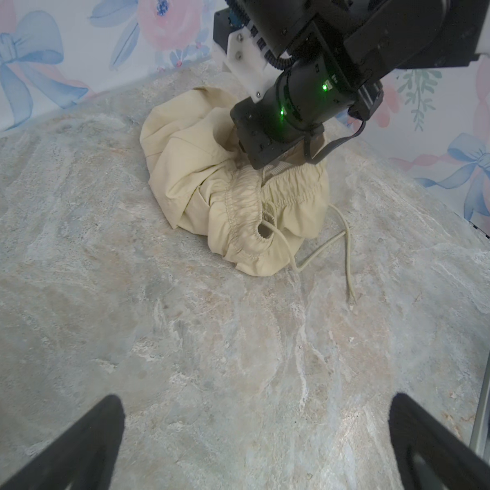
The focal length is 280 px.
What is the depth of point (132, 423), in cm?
26.7
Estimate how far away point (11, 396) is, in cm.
25.3
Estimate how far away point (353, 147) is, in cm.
56.6
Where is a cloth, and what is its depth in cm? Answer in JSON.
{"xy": [215, 198], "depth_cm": 33.6}
